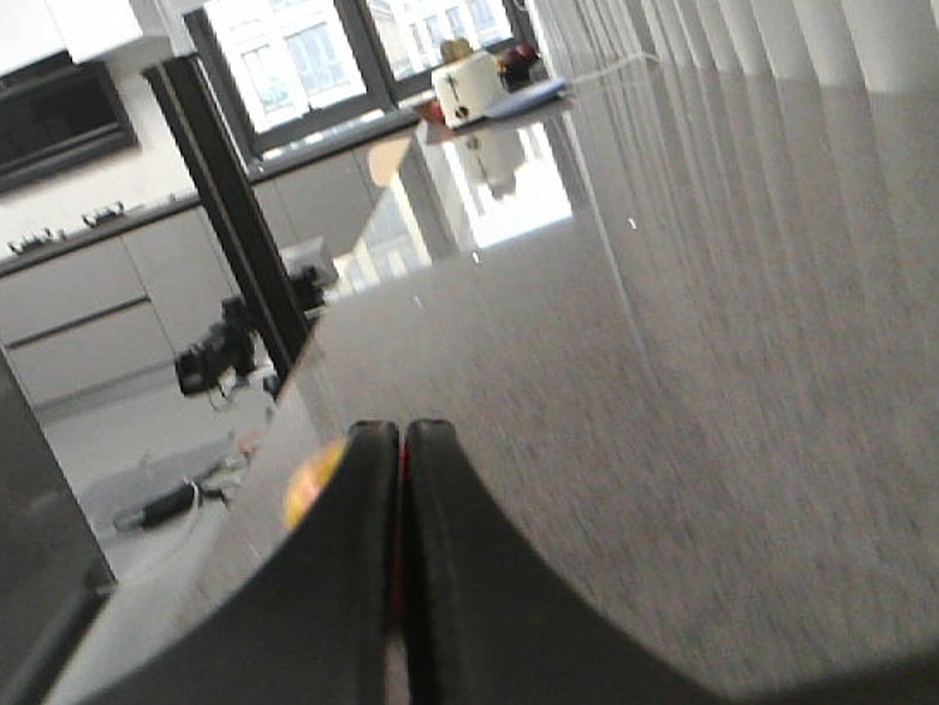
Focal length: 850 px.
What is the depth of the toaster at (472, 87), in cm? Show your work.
True size ≈ 16.9 cm
Edges: (439, 100), (499, 77)
Size in pixels = √((499 − 439)² + (100 − 77)²) = 64 px
Distance from the camera = focal length × true size / size in pixels = 850 × 16.9 / 64 = 224.5 cm
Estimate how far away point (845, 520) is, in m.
0.32
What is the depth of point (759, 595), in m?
0.30
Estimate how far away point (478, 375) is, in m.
0.60
